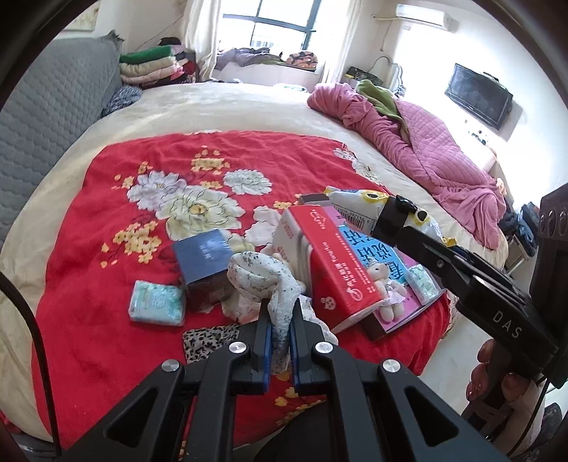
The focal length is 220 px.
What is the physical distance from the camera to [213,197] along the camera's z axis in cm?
42.5

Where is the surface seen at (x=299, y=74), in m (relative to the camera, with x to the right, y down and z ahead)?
(0.236, -2.387, 2.292)

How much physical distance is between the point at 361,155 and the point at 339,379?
0.876 meters

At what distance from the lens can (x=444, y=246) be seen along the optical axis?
0.110m

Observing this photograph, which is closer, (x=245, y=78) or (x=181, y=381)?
(x=181, y=381)

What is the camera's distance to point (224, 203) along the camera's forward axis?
0.417 m

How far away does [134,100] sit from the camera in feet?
2.813

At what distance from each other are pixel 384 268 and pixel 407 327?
11.3cm

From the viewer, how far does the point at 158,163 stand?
457 mm

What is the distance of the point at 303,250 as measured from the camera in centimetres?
27.9

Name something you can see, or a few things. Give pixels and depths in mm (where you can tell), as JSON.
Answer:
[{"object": "small beige plush bear", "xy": [388, 284], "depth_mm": 328}, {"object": "red floral cloth", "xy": [149, 166], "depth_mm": 445}, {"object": "dark blue cube-shaped box", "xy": [204, 256], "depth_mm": 264}, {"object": "red-and-white carton", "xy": [340, 269], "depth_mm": 259}, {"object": "grey quilted headboard", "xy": [53, 106]}, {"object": "crumpled pink quilted blanket", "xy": [426, 149], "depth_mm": 765}]

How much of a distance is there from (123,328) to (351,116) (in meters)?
1.194

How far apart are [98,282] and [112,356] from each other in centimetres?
11.8

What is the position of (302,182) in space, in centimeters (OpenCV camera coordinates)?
(5.2, -16.3, 52.2)

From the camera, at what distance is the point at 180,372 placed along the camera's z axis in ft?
0.204

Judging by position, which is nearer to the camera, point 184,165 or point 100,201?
point 100,201

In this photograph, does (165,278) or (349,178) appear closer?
(165,278)

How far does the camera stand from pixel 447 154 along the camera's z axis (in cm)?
71.4
